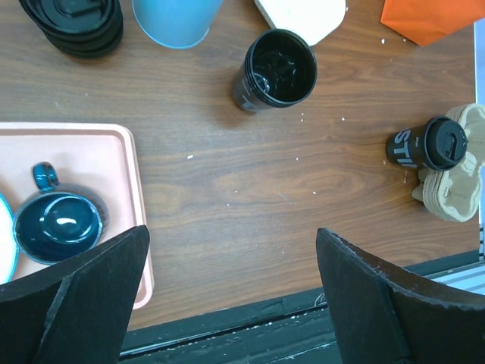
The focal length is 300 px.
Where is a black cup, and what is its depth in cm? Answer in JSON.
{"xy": [276, 75], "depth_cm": 42.0}
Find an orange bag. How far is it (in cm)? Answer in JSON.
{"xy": [423, 20], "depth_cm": 50.9}
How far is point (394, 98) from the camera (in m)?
0.561
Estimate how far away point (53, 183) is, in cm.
30.2
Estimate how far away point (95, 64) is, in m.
0.374
